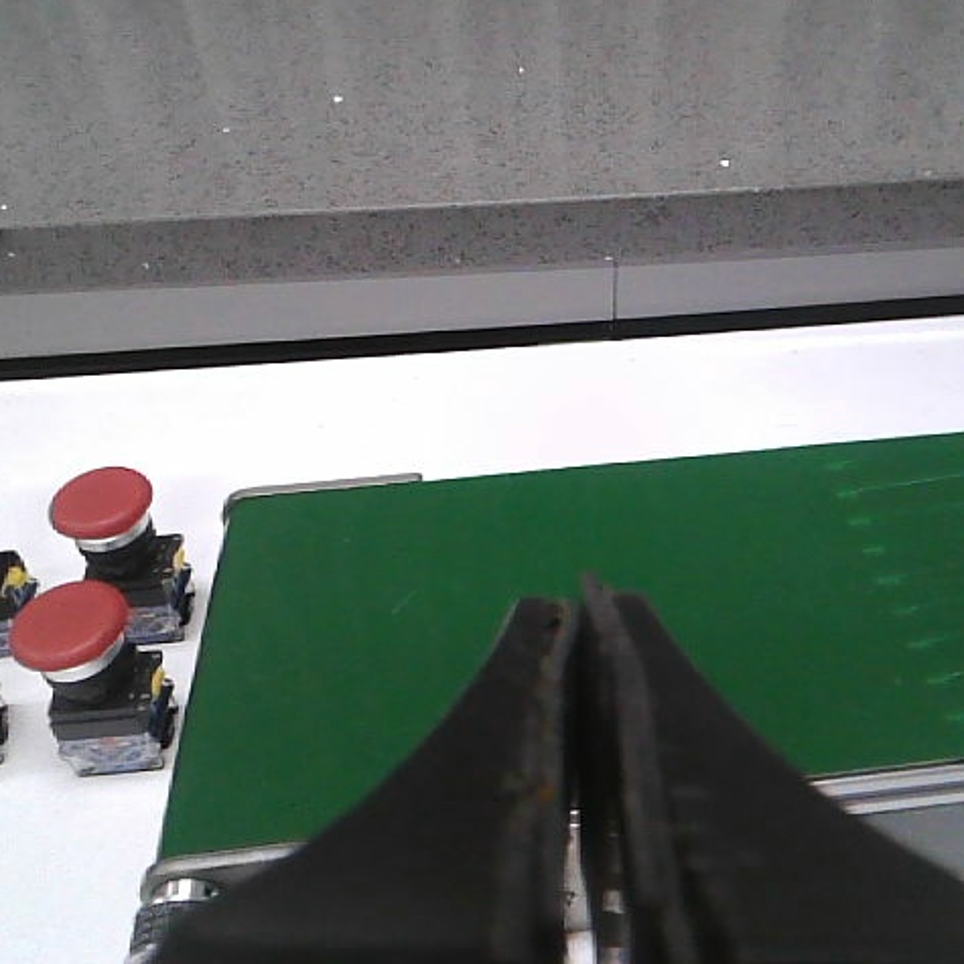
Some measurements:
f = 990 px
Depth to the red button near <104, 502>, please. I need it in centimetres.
The red button near <104, 502> sits about 38.9 cm away.
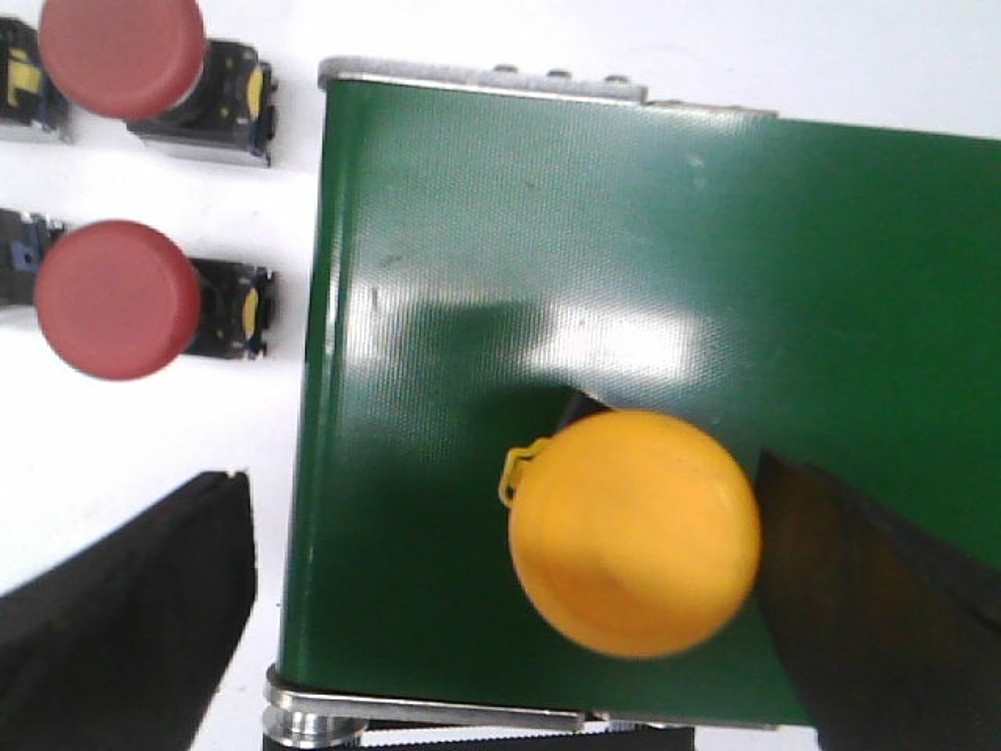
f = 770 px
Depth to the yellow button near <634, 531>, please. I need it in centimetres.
The yellow button near <634, 531> sits about 11.9 cm away.
